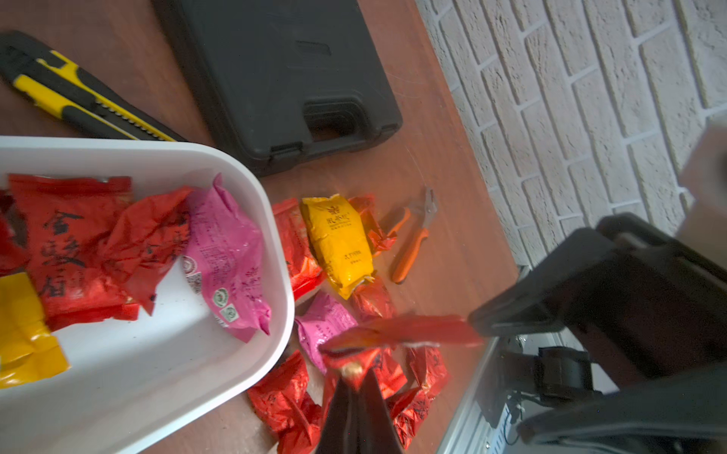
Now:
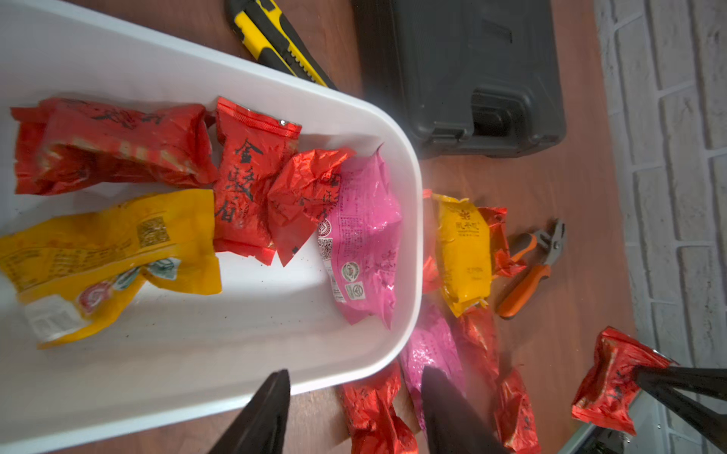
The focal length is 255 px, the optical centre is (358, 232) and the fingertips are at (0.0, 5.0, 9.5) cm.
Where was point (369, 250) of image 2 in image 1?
[236, 272]
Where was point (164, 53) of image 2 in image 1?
out of view
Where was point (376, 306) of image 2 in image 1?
[251, 321]
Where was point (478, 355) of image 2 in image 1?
[378, 323]
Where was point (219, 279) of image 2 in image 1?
[63, 356]
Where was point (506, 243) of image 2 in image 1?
[377, 223]
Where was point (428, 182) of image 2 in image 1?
[295, 190]
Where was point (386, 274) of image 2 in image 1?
[252, 289]
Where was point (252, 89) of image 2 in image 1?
[47, 159]
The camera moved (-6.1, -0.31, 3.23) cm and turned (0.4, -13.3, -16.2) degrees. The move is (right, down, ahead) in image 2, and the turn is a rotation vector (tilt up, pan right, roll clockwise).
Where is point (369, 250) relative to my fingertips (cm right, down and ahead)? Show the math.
Match in image 1: (236, 272)
Lens distortion: small
Without the rotation = (236, 272) rotated by (-0.4, 13.3, 16.2) degrees = (296, 246)
Shift in x = 296 - 369 = -73 px
Pixels from centre = 296 - 358 = -62 px
Depth = (focal length * move right - pixels from centre * move ahead) / shift = (255 * (-6.1) - (-62) * 3.23) / (-73) = (-1555.5 - (-200.26)) / (-73) = -1355.24 / (-73) = 18.6 cm
Right of the camera = (x - centre x) * depth / focal length = (369 - 358) * 18.6 / 255 = 0.8 cm
Down from the camera = (y - centre y) * depth / focal length = (250 - 232) * 18.6 / 255 = 1.3 cm
Offset = (right, down, depth) - fingertips = (0.8, 1.3, 18.6) - (0.0, 5.0, 9.5) = (0.8, -3.7, 9.1) cm
Between the fingers? no
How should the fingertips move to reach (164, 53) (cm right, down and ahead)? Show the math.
Match in image 1: out of view, so can't triangulate
Depth by eye ~ 12.4 cm
Right of the camera ~ -9.5 cm
Down from the camera ~ -8.2 cm
Offset = (right, down, depth) - fingertips = (-9.5, -8.2, 12.4) - (0.0, 5.0, 9.5) = (-9.5, -13.2, 2.9) cm
Between the fingers? no
